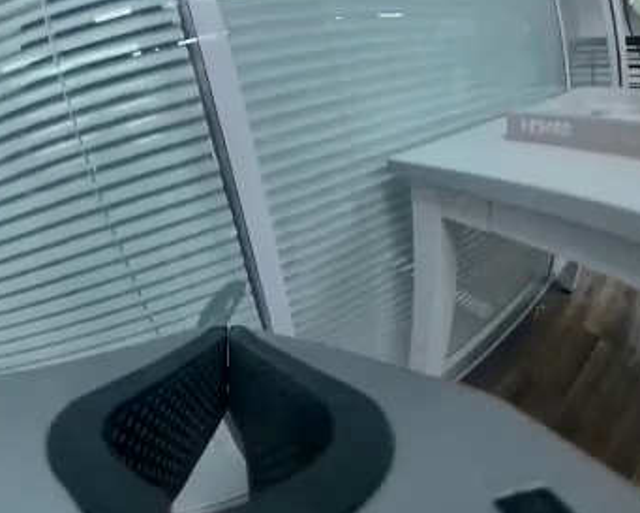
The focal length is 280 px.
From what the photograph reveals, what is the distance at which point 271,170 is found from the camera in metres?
0.34

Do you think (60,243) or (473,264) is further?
(473,264)

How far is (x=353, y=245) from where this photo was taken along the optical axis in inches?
18.54

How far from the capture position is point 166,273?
0.34 m

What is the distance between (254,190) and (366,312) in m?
0.33

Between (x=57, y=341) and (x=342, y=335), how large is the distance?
1.528 feet

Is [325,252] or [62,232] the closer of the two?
[62,232]

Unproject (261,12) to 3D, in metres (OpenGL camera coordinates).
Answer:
(-0.051, 0.284, -0.252)

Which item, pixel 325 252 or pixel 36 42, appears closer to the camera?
pixel 36 42

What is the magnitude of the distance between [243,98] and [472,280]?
0.65m

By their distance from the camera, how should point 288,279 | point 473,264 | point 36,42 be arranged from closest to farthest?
1. point 36,42
2. point 288,279
3. point 473,264

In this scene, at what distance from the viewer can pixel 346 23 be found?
1.026 feet

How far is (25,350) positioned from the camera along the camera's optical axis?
0.26 metres

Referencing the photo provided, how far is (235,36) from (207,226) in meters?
0.24

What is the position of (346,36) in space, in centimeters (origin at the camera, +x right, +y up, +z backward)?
(5.3, 28.9, -32.1)

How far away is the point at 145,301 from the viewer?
13.23 inches

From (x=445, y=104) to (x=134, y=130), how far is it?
1.637 feet

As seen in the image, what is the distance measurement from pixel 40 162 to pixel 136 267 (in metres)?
0.18

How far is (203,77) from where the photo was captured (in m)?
0.26

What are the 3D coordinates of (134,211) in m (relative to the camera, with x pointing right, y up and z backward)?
(-0.219, 0.047, -0.285)

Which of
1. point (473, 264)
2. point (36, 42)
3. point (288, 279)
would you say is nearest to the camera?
point (36, 42)

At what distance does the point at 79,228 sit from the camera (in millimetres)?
255

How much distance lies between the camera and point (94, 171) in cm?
24.2
